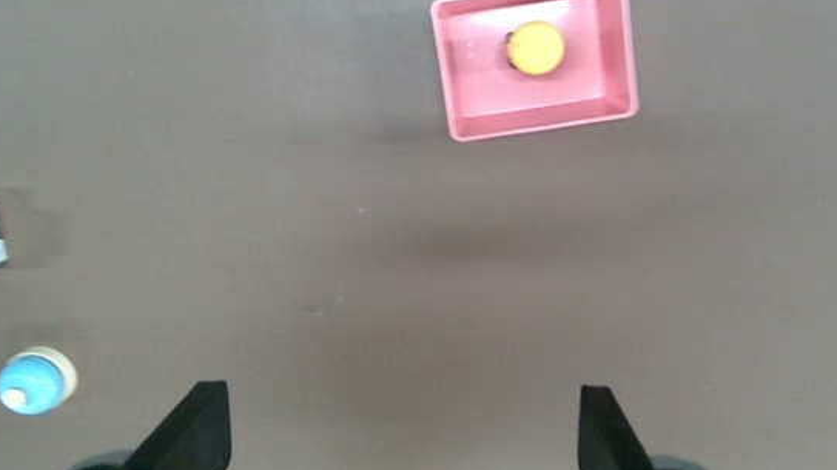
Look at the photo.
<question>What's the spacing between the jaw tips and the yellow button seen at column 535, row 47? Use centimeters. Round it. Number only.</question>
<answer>33</answer>
